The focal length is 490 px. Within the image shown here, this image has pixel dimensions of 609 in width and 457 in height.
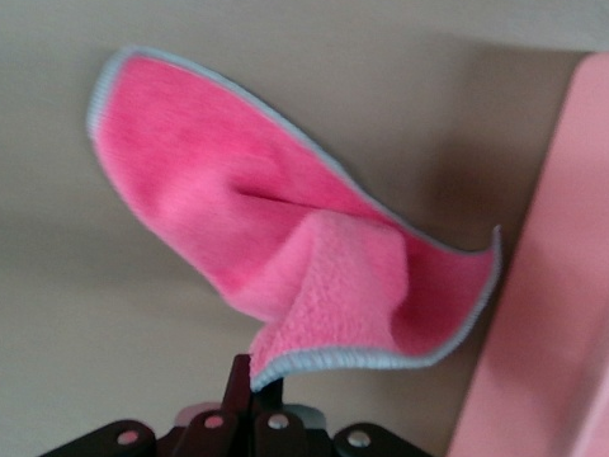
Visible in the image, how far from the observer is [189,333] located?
27.7 centimetres

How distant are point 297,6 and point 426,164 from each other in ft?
0.33

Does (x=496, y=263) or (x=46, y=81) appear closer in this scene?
(x=46, y=81)

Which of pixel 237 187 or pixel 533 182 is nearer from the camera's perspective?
pixel 237 187

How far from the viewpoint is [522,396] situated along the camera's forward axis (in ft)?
0.78

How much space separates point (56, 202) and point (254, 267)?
0.11 metres

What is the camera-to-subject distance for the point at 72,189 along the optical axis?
9.64 inches

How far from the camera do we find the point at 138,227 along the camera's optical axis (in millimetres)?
254

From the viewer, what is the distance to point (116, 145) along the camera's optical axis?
22.8cm

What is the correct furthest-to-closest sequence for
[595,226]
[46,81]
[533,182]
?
[533,182], [46,81], [595,226]

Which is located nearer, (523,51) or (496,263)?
(523,51)

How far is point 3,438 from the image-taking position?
0.29 meters

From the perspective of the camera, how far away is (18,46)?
0.22 meters

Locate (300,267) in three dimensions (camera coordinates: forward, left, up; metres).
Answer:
(0.197, 0.002, -0.015)

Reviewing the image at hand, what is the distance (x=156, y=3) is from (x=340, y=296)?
6.22 inches

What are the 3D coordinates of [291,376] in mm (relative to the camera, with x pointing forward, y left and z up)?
(292, 8, -87)

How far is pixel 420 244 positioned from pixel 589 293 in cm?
8.3

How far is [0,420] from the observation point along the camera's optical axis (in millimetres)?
290

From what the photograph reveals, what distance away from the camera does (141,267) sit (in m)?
0.26

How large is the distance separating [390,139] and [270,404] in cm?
15.5

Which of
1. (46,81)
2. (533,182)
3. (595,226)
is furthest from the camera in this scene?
(533,182)

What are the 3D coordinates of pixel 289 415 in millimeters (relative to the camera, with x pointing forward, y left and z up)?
(121, 4, -45)

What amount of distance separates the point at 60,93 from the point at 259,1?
4.10 inches
